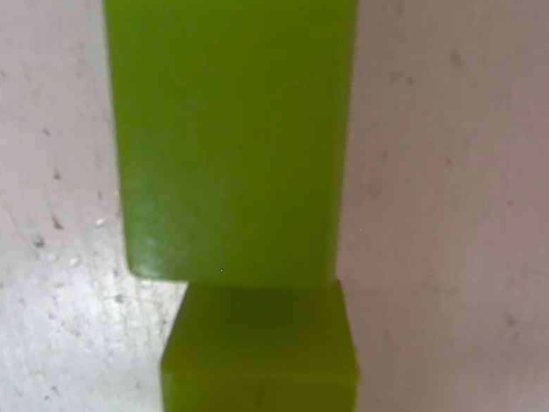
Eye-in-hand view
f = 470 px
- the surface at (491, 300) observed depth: 95 mm.
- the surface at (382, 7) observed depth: 80 mm.
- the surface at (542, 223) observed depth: 89 mm.
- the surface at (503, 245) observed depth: 91 mm.
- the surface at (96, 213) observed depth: 95 mm.
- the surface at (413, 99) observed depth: 84 mm.
